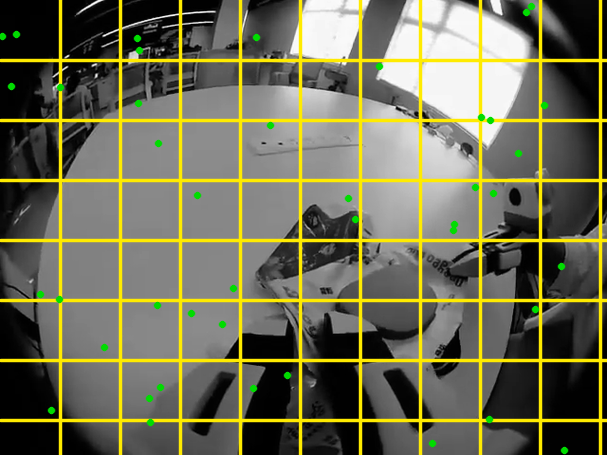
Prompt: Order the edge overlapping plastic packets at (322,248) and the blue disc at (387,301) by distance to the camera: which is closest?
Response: the blue disc

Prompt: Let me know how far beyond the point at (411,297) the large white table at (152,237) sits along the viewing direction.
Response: about 2.9 cm

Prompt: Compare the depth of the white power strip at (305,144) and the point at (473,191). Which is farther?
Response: the point at (473,191)

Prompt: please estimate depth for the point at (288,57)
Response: about 313.6 cm

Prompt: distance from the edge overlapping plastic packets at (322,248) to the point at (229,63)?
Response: about 313.6 cm

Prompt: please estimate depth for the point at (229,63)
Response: about 197.4 cm

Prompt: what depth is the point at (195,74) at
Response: about 164.1 cm

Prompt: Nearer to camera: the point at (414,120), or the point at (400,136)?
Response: the point at (400,136)

